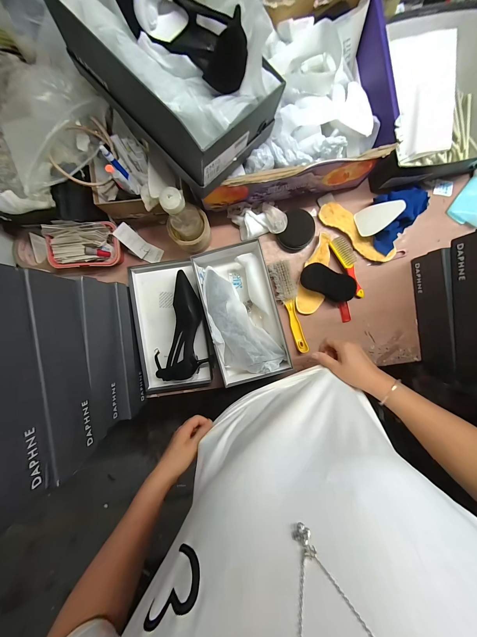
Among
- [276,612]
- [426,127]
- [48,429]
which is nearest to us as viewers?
[276,612]

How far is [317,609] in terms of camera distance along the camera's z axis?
14.4 cm

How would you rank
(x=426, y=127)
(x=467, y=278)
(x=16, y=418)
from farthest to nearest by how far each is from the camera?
1. (x=426, y=127)
2. (x=467, y=278)
3. (x=16, y=418)

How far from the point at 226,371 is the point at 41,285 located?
395mm

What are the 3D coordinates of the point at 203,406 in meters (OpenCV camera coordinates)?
(-0.213, 0.543, 1.401)

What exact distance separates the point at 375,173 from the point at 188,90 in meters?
0.456

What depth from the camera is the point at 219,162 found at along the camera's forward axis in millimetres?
367

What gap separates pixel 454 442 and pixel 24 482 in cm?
55.1

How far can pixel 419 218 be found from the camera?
55.5 cm

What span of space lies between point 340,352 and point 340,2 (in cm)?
66.4

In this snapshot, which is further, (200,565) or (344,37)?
(344,37)

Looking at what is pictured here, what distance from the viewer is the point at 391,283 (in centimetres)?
58.3

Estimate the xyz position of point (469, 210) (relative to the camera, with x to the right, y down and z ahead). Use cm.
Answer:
(56.1, -26.3, 55.1)

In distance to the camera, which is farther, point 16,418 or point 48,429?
point 48,429

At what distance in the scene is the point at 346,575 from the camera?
0.501ft

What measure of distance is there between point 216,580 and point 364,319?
0.565 meters

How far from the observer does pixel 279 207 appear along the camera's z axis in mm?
559

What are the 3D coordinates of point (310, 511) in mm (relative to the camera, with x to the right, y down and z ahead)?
(61, 162, 191)

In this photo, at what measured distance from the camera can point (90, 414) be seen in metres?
0.388

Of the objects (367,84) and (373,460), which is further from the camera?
(367,84)

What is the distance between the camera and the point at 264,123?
383mm

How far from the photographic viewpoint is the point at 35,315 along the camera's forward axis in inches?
12.17

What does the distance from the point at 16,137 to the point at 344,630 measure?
709mm
